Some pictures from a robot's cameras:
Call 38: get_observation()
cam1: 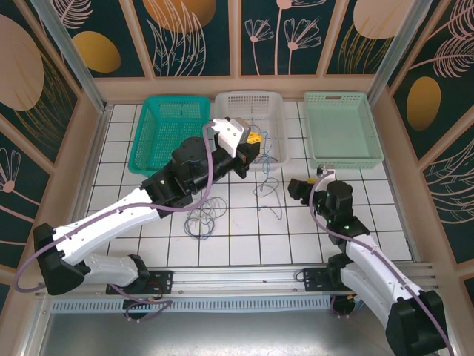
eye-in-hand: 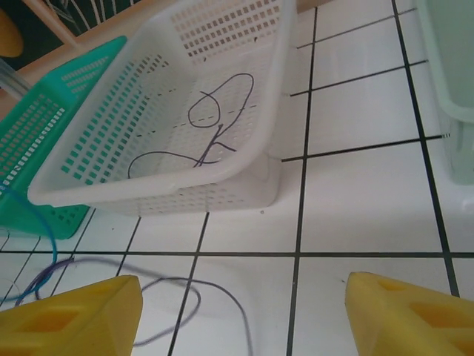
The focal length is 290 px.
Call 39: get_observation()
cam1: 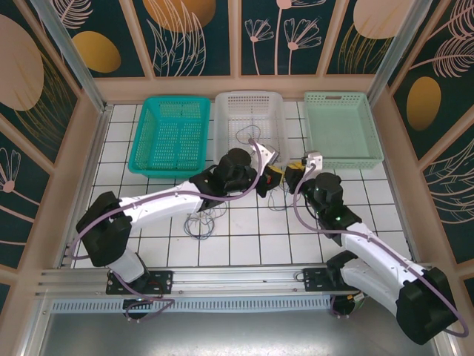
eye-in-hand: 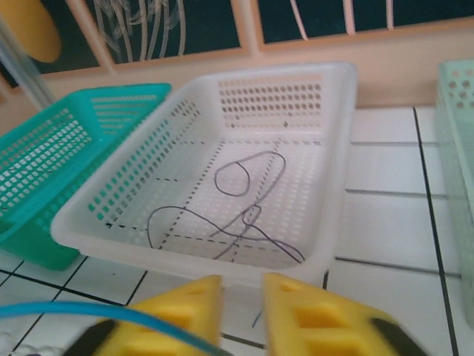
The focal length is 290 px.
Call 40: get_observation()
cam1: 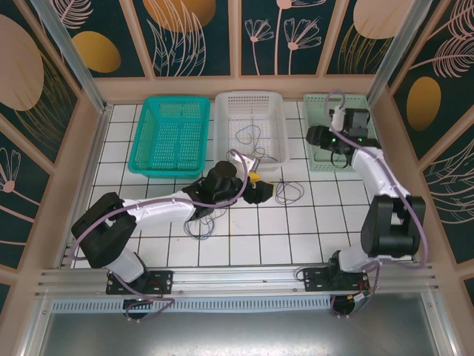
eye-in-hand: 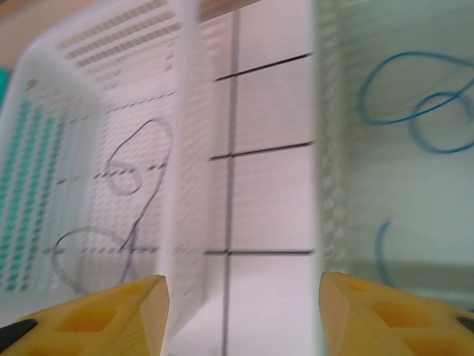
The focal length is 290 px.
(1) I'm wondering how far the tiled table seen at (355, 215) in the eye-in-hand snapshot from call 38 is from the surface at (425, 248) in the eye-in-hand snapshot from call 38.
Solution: roughly 5 centimetres
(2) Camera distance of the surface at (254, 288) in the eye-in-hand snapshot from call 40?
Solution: 26 centimetres, roughly.
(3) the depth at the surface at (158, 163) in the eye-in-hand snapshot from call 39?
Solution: Looks like 40 centimetres.
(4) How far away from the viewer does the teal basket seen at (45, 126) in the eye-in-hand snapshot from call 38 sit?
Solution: Around 57 centimetres.
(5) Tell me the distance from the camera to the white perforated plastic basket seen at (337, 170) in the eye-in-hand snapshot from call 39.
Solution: About 24 centimetres from the camera.
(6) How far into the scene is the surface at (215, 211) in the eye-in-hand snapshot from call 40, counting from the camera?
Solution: Depth: 30 centimetres.
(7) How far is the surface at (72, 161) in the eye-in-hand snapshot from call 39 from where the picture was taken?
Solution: About 57 centimetres.
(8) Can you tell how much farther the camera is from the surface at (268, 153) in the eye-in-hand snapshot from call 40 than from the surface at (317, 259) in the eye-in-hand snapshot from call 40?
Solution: Around 5 centimetres, I think.
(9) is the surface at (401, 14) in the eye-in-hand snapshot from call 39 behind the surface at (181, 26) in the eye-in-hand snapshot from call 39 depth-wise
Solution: No
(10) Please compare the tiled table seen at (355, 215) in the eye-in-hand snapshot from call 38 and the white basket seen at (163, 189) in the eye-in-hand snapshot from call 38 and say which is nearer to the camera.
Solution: The white basket is nearer the lens.
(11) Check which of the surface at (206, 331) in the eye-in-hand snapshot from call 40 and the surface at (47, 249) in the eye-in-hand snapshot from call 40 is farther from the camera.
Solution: The surface at (47, 249) in the eye-in-hand snapshot from call 40 is deeper.
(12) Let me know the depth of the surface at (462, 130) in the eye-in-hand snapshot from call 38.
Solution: Looks like 16 centimetres.
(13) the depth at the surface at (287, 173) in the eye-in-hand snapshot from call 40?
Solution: 28 centimetres from the camera.
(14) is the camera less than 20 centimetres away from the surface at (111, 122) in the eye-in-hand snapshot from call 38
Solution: No
